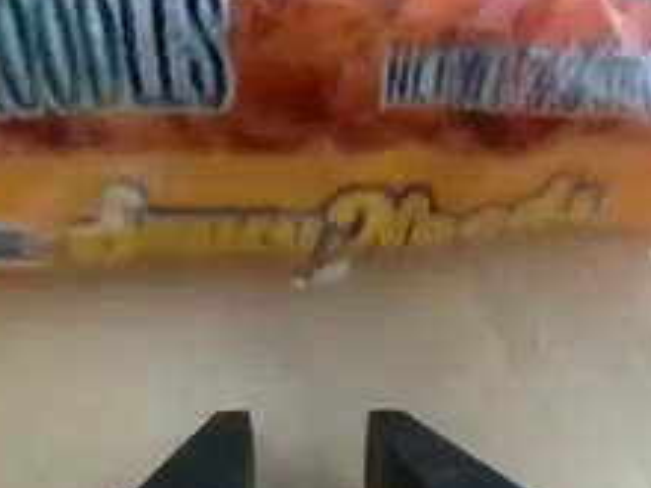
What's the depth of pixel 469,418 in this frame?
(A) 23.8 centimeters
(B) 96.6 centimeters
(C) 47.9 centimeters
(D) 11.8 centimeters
(D) 11.8 centimeters
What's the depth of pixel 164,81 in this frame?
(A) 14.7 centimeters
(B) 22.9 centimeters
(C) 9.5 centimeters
(C) 9.5 centimeters
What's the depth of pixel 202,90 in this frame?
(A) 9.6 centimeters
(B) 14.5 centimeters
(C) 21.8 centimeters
(A) 9.6 centimeters
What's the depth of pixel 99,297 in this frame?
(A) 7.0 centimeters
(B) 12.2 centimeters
(B) 12.2 centimeters
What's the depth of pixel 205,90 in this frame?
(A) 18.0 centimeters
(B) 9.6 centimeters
(B) 9.6 centimeters
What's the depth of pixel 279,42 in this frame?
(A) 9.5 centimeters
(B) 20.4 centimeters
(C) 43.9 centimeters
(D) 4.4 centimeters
(A) 9.5 centimeters
